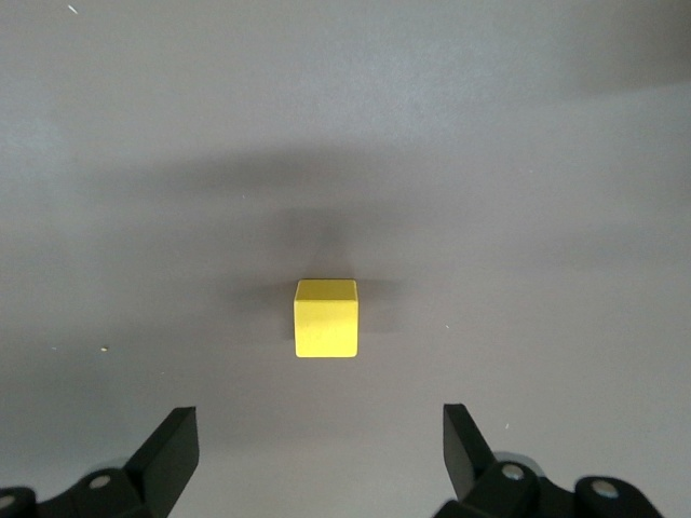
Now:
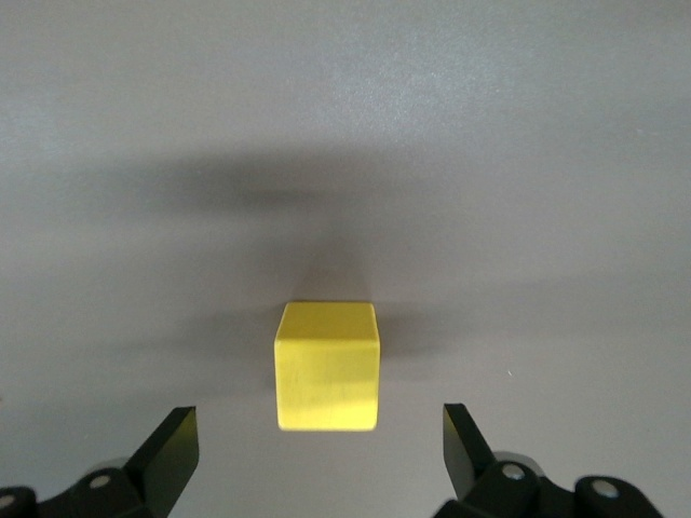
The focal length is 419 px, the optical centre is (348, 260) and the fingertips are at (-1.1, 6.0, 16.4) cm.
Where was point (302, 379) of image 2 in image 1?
[311, 324]
